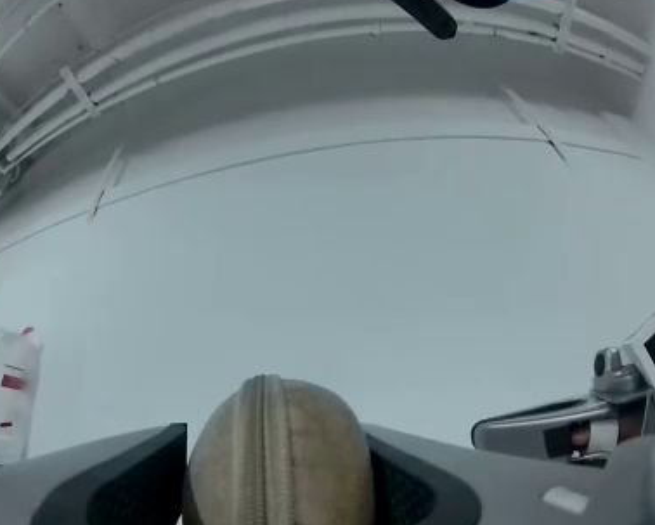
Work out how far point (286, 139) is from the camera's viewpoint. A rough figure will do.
120 centimeters.
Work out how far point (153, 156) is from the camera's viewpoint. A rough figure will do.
130 centimeters.
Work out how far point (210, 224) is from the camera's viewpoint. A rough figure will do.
95 centimeters.
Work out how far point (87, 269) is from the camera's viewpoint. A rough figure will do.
88 centimeters.
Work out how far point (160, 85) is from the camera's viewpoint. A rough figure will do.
194 centimeters.
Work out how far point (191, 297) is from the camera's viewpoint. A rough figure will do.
78 centimeters.
